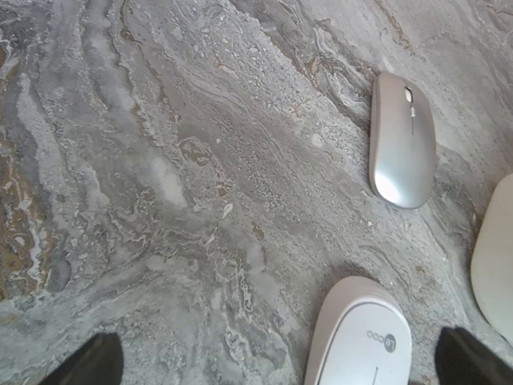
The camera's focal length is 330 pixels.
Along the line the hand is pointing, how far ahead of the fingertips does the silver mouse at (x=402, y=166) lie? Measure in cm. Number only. 15.5
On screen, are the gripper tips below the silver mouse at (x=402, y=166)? yes
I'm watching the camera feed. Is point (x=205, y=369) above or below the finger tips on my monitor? below
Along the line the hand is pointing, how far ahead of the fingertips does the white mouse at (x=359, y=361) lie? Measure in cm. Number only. 5.3
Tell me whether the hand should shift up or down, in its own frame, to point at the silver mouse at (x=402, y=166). down
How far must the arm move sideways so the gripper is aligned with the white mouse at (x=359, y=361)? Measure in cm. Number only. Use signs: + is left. -4.4
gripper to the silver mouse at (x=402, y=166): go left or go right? right
